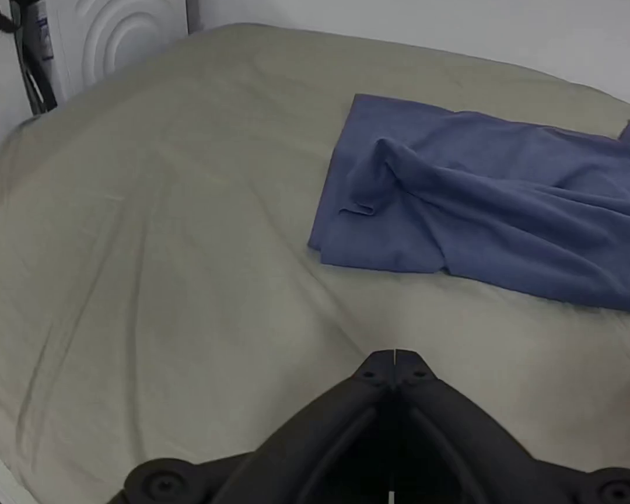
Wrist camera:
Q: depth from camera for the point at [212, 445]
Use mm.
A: about 167 millimeters
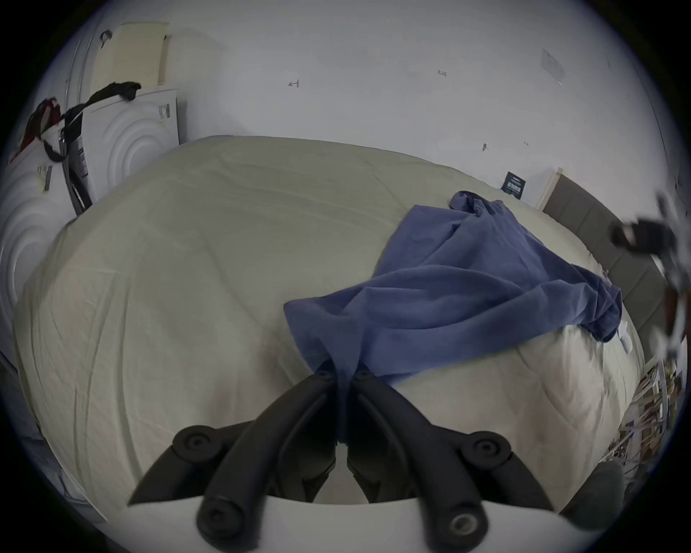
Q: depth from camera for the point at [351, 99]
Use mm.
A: about 678 millimeters
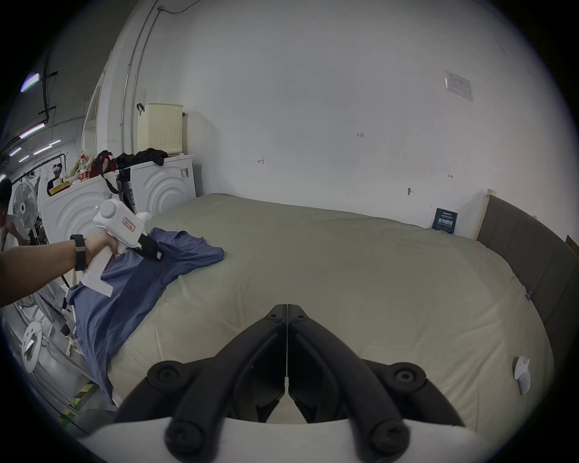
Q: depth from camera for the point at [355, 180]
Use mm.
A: about 943 millimeters
